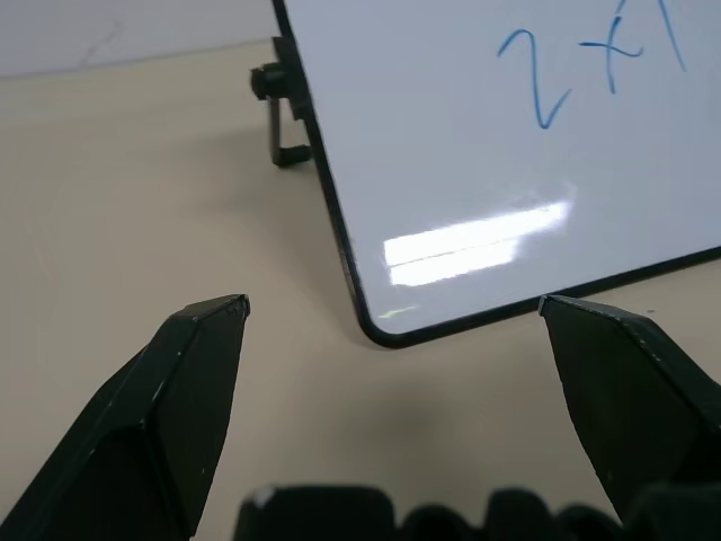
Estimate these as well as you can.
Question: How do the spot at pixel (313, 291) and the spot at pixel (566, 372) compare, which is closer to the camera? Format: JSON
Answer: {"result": "spot at pixel (566, 372)"}

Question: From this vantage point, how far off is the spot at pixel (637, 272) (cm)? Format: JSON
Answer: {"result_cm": 18.6}

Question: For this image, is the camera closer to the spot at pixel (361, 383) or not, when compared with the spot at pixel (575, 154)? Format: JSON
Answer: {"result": true}

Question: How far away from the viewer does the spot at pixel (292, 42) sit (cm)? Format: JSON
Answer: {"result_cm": 18.3}

